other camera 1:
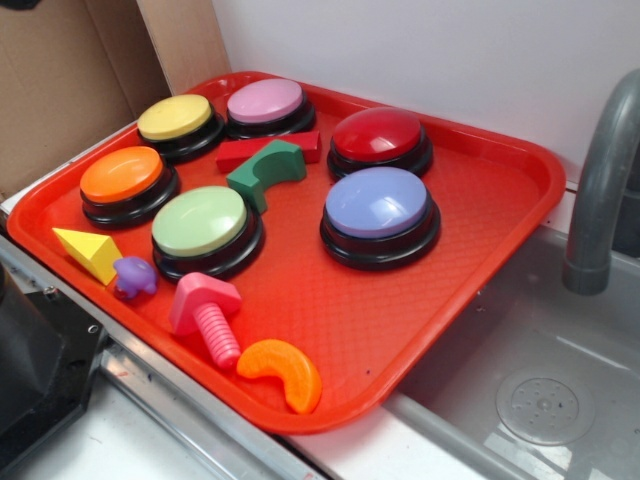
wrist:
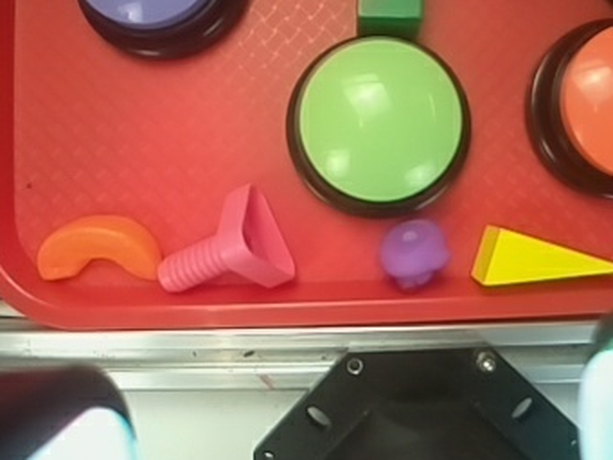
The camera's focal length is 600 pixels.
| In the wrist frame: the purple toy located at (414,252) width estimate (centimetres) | 3.1 |
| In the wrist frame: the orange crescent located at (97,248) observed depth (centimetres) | 27.1 |
